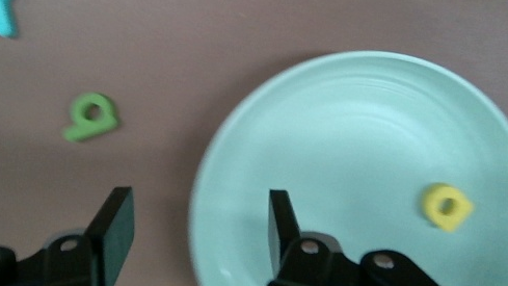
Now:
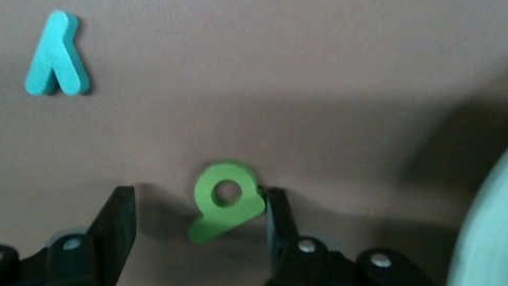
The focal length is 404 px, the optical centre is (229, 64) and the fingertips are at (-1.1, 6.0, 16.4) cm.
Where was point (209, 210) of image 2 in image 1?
[78, 121]
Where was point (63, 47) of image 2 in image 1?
[1, 4]
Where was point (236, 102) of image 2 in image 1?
[107, 56]
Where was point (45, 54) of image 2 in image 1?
out of view
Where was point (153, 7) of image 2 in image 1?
out of view
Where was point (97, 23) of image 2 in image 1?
out of view
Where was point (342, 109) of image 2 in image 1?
[170, 69]
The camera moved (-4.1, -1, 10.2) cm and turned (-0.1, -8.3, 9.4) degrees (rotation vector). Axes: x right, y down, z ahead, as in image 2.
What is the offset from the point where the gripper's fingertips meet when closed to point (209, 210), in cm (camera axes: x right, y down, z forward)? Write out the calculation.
Same point in image 1: (78, 121)
Lens distortion: small
Without the rotation = (78, 121) rotated by (0.1, 8.3, -9.4) degrees = (152, 136)
Disparity in y = 136 - 210 = -74 px
Pixels from centre = 136 - 64 = 72 px
Depth = (focal length * move down - pixels from centre * move ahead) / disparity = (404 * (-1) - 72 * 10.2) / (-74) = (-404 - 734.4) / (-74) = -1138.4 / (-74) = 15.4 cm
Right of the camera = (x - centre x) * depth / focal length = (209 - 229) * 15.4 / 404 = -0.8 cm
Down from the camera = (y - centre y) * depth / focal length = (210 - 64) * 15.4 / 404 = 5.6 cm
Offset = (right, down, depth) - fingertips = (-0.8, 5.6, 15.4) - (-1.1, 6.0, 16.4) = (0.3, -0.4, -1.0) cm
Would closing now pinch that exact spot? yes
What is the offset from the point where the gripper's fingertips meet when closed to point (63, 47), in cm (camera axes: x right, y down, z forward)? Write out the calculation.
Same point in image 1: (1, 4)
Lens distortion: small
Without the rotation = (1, 4) rotated by (0.1, 8.3, -9.4) degrees = (66, 38)
Disparity in y = 38 - 47 = -9 px, too small to triangulate
Estimated depth ≈ 15.7 cm
Right of the camera = (x - centre x) * depth / focal length = (63 - 229) * 15.7 / 404 = -6.5 cm
Down from the camera = (y - centre y) * depth / focal length = (47 - 64) * 15.7 / 404 = -0.7 cm
Offset = (right, down, depth) - fingertips = (-6.5, -0.7, 15.7) - (-1.1, 6.0, 16.4) = (-5.4, -6.7, -0.7) cm
Would closing now pinch that exact spot? no
